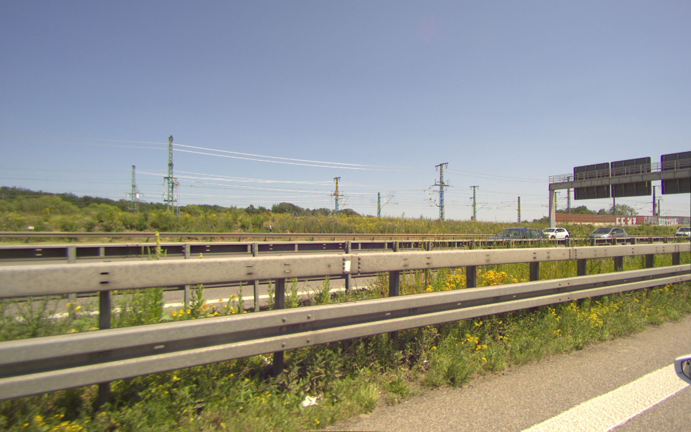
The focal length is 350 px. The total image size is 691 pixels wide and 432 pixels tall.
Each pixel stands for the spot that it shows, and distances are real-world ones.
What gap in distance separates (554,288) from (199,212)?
3047cm

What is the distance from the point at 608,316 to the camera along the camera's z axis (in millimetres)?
4828

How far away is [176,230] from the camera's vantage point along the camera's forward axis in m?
24.1

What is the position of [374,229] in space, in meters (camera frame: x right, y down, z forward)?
(2.65, 1.11, 36.11)

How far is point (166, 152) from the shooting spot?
141 feet

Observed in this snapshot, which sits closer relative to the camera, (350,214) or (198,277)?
(198,277)

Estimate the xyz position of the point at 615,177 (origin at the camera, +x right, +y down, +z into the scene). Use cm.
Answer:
(3210, -472, 4250)

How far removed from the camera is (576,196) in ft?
156

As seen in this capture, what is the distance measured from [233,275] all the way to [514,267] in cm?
645

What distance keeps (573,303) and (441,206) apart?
2393 inches

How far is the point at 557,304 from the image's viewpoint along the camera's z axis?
514 centimetres

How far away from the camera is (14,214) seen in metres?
24.5

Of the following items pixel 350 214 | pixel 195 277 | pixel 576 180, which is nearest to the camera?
pixel 195 277

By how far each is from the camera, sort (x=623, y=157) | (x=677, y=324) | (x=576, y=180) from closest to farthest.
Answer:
(x=677, y=324) → (x=623, y=157) → (x=576, y=180)

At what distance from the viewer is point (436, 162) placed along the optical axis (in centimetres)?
6532

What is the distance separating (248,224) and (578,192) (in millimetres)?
43010

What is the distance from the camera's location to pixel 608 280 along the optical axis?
5.81 metres

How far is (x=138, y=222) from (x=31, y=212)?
7.06 metres

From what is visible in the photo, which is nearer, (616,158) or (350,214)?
(350,214)

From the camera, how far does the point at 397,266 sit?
376 cm

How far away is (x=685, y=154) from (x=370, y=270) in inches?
1983

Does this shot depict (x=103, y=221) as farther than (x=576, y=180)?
No

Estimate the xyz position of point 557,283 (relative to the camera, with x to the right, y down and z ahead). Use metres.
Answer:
(2.90, 0.87, 4.91)
